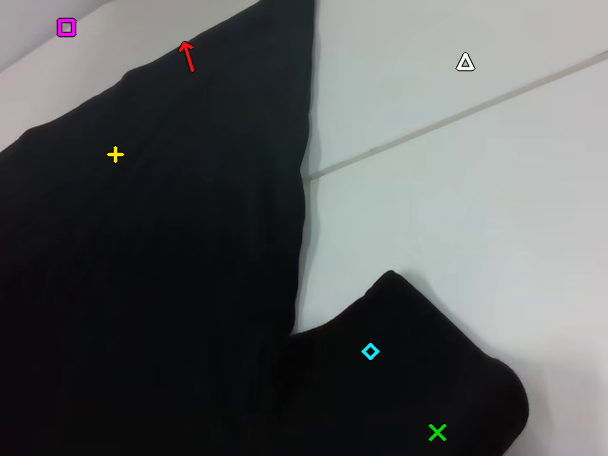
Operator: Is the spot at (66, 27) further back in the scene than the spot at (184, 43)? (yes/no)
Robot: Yes
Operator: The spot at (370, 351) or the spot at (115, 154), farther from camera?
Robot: The spot at (115, 154)
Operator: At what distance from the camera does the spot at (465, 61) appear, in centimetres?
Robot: 37 cm
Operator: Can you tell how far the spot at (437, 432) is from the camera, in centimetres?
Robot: 24 cm
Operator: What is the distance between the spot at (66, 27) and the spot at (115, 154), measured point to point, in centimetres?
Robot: 50 cm
